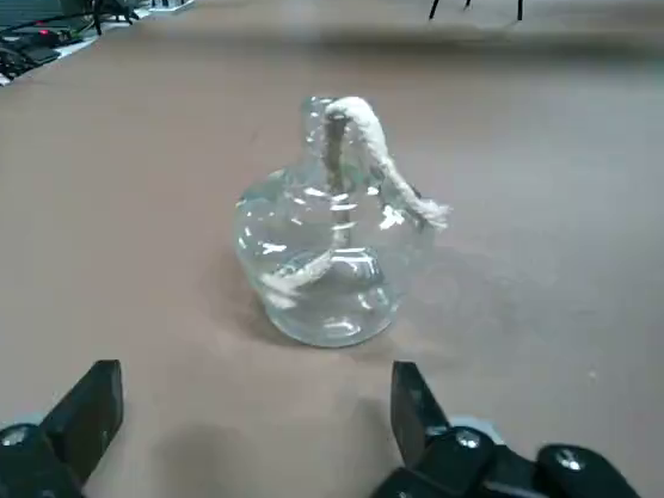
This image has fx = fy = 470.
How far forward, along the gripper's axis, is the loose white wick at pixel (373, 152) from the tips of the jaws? ~0.005 m
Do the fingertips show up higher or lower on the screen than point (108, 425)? higher
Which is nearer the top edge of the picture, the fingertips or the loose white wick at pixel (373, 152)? the loose white wick at pixel (373, 152)
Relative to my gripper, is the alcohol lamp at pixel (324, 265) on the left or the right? right
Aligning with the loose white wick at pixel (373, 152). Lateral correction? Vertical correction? 0.037 m to the right, 0.072 m up
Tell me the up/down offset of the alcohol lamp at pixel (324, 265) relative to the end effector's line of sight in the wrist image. 0.032 m up
